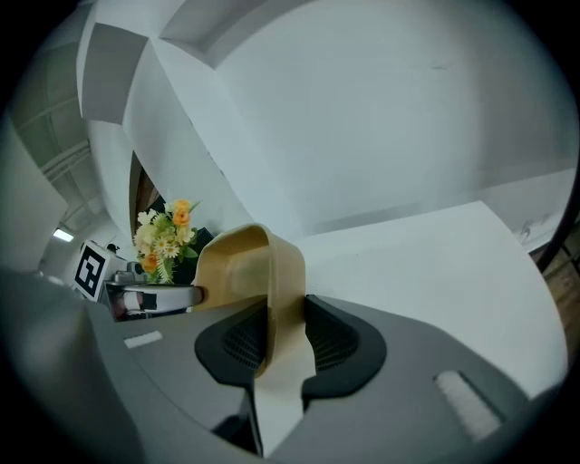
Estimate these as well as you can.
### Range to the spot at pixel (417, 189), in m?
The camera is separated from the spot at pixel (417, 189) by 0.317 m.

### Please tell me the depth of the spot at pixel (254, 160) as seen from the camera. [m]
The distance from the camera to the spot at pixel (254, 160) is 0.352 m.

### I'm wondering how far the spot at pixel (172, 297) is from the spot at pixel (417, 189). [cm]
A string stretched from the spot at pixel (417, 189) to the spot at pixel (172, 297) would measure 58.3 cm.

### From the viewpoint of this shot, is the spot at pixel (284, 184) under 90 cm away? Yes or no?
yes

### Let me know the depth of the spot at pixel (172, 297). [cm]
Relative to the camera, the spot at pixel (172, 297) sits at a depth of 11.4 cm.

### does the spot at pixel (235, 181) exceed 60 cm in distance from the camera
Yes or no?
no

